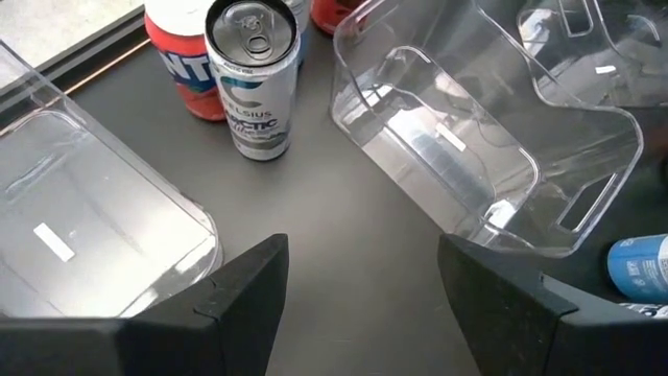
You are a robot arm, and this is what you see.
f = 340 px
How far should the blue-silver can at (639, 254) move left/right, up/down and forward/back, in the camera's frame, to reach where the tall silver can at (252, 31) is?
36.1 cm to the left, 15.9 cm up and 14.4 cm back
Would going 6 cm forward take the gripper's fingertips beyond the red can at (174, 17)? Write 1 for yes and 0 for no.
0
Considering only vertical motion in the image, which direction moves the gripper toward the red can at (174, 17)?
Up
